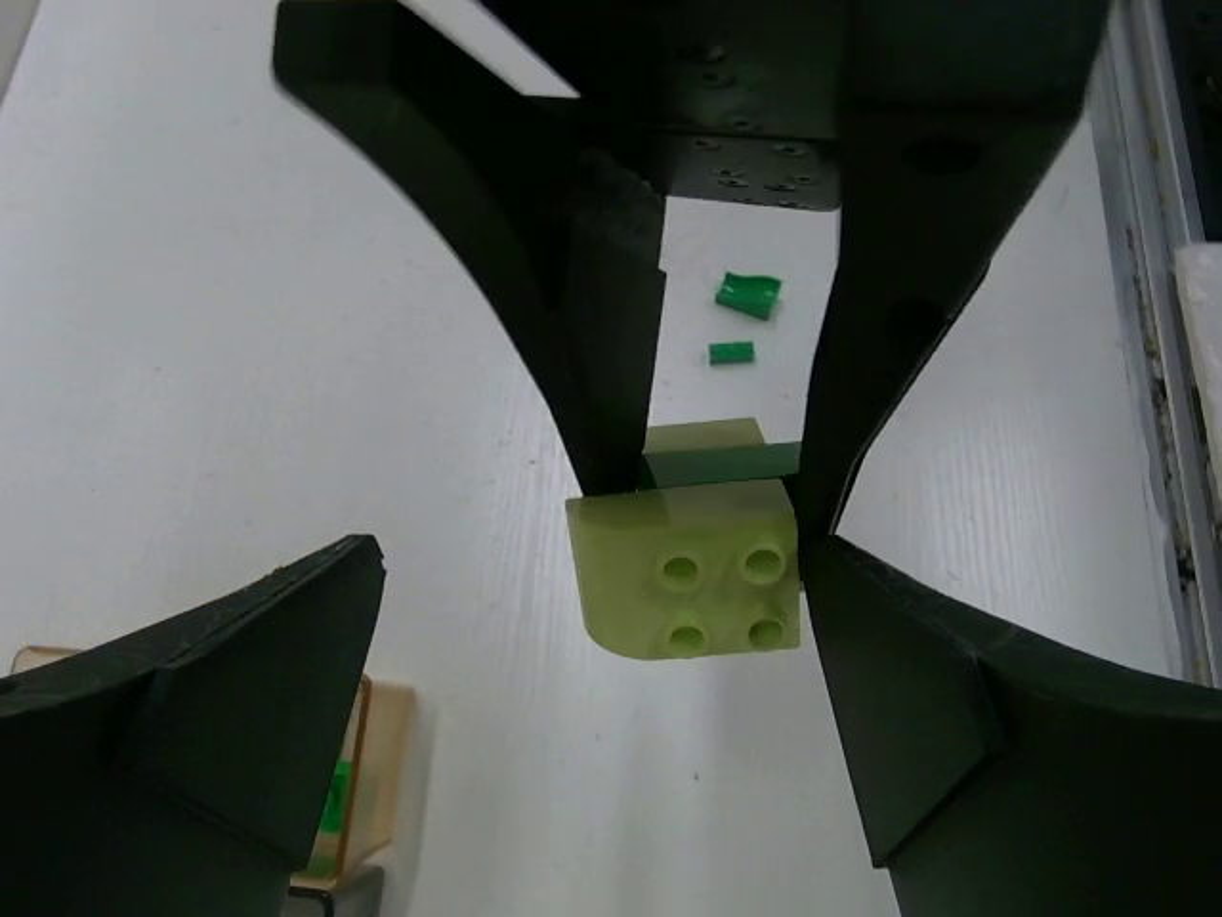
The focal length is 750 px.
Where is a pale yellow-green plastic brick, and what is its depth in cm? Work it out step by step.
Location: (684, 568)
Opposite edges: (579, 582), (794, 562)
Span in pixels = √((794 − 579)² + (582 − 562)²) = 216 px
Physical span ≈ 4.4 cm
Depth = focal length × physical span / span in pixels = 750 × 4.4 / 216 = 15.3 cm
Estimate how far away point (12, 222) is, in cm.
46.5
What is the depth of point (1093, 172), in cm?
42.0
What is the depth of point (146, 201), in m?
0.463
